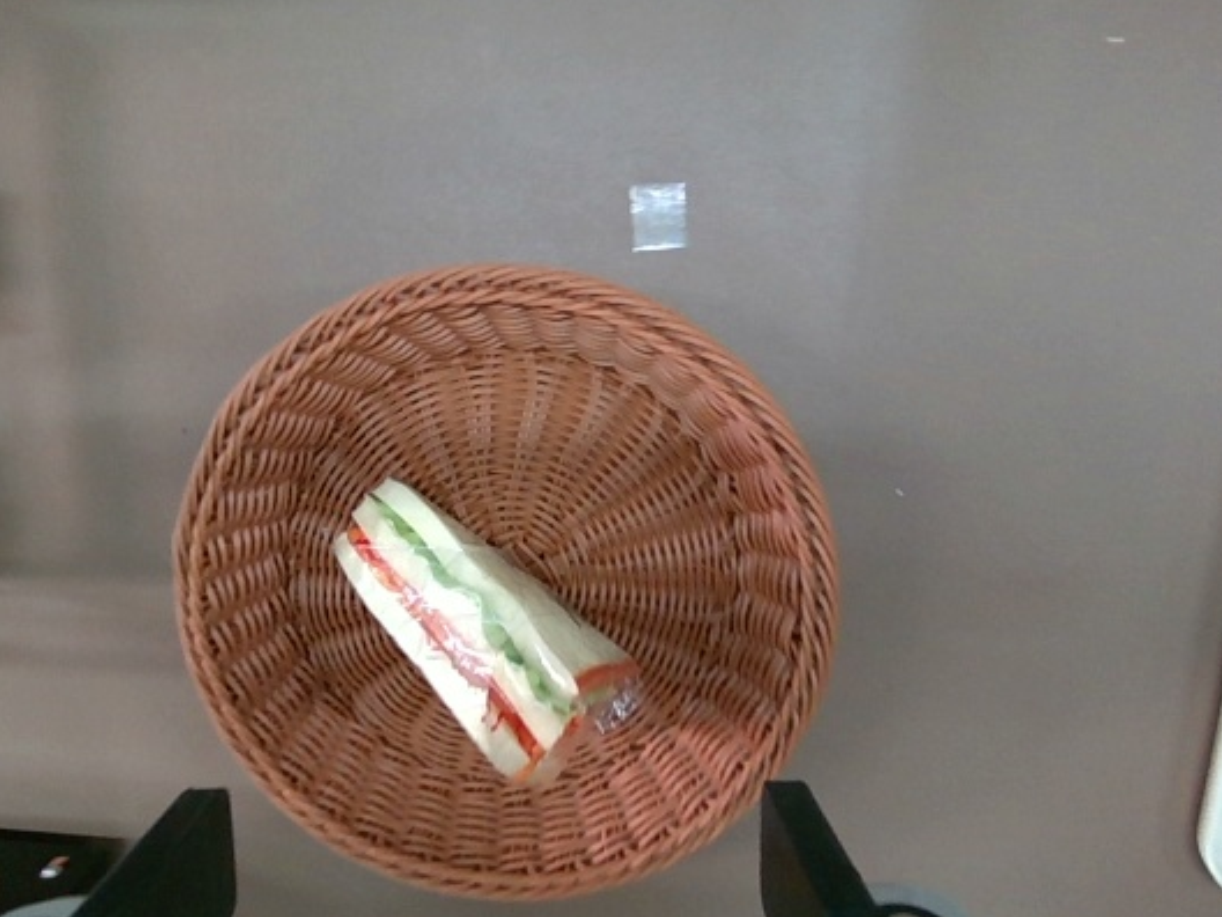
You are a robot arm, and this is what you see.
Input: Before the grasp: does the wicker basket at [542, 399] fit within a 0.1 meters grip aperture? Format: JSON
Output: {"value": false}
